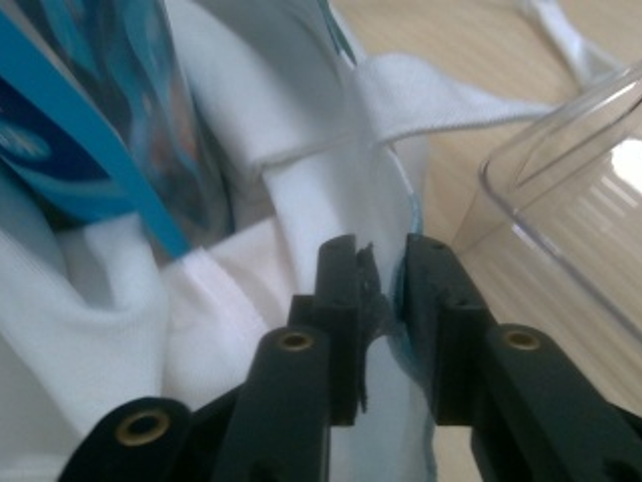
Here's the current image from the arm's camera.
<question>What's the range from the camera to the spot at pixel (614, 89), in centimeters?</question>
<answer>24.9cm</answer>
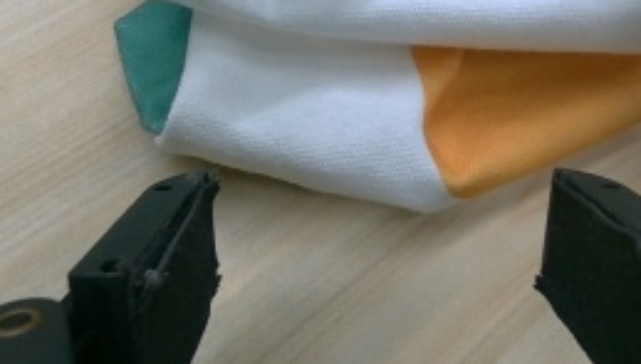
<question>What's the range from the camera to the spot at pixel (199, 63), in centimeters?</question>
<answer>12.3cm</answer>
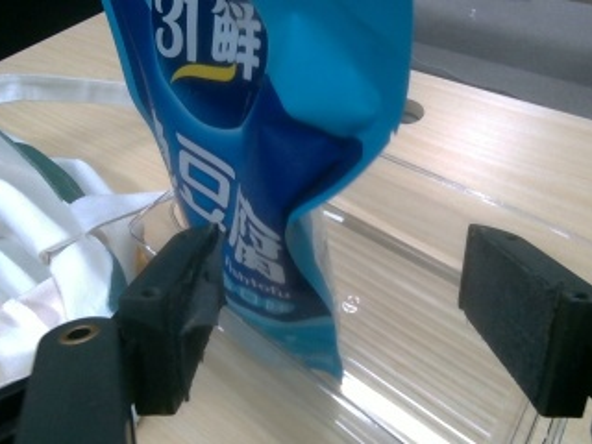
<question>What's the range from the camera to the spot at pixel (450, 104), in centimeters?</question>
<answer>44.6cm</answer>
